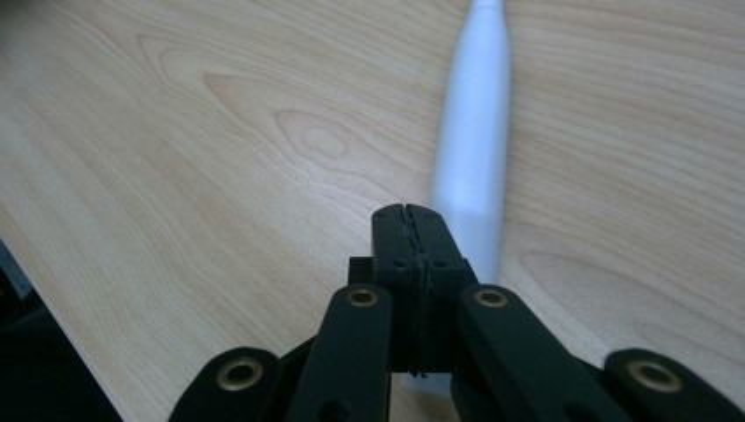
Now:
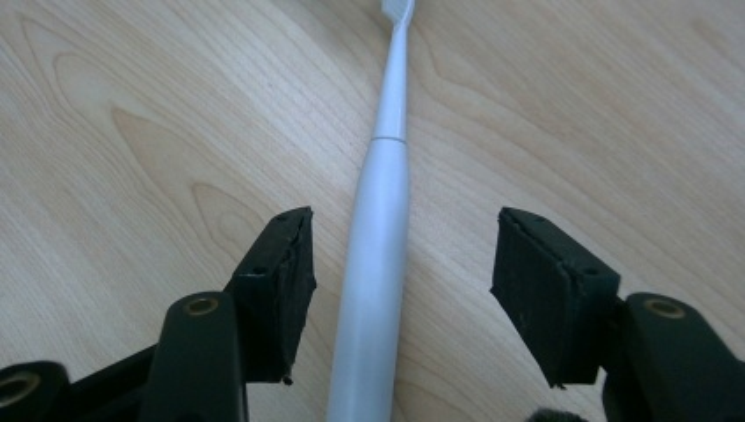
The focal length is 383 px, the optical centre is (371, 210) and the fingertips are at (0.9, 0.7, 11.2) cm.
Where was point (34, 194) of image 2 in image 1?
[138, 151]
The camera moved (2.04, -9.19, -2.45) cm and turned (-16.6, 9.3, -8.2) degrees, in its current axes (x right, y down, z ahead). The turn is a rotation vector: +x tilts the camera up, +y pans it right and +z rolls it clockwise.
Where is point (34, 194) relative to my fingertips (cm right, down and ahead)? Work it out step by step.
In image 1: (138, 151)
Lens distortion: small
Corrected for the turn = (138, 151) rotated by (16.6, -9.3, 8.2) degrees = (30, -37)
Disparity in y = -37 - 194 = -231 px
Pixels from centre = -37 - 210 = -247 px
Depth = (focal length × move down - pixels from centre × move ahead) / disparity = (383 × (-9.19) - (-247) × (-2.45)) / (-231) = (-3519.77 - 605.15) / (-231) = -4124.92 / (-231) = 17.9 cm
Right of the camera ≈ -16.0 cm
Down from the camera ≈ -0.8 cm
Offset = (right, down, depth) - fingertips = (-16.0, -0.8, 17.9) - (0.9, 0.7, 11.2) = (-16.9, -1.5, 6.7) cm
Between the fingers? no
